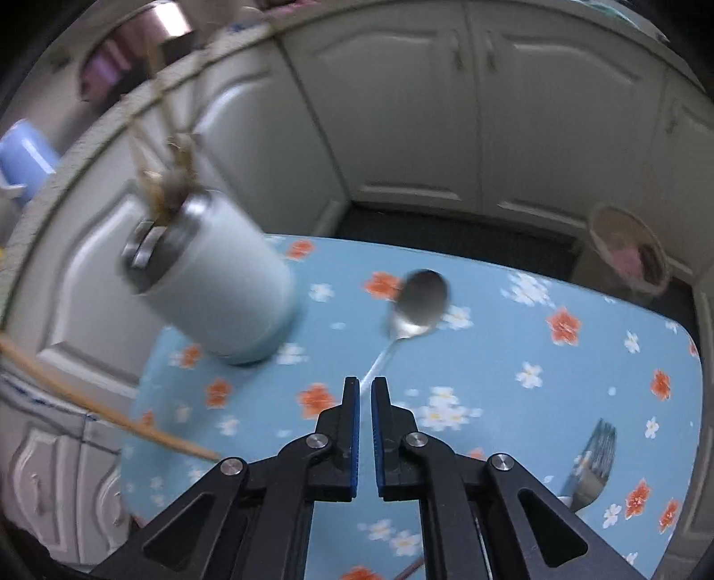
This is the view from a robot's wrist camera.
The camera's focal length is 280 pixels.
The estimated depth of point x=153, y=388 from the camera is twenty-five centimetres.
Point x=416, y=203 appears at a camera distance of eighty-four centimetres.
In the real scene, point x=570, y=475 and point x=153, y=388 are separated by forty centimetres, point to point.
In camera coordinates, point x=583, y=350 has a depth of fifteen centimetres.
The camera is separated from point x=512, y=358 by seventeen centimetres.
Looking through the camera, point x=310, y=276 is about twenty-five centimetres away.
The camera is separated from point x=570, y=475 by twelve centimetres.
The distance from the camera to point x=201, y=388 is twenty-three centimetres.
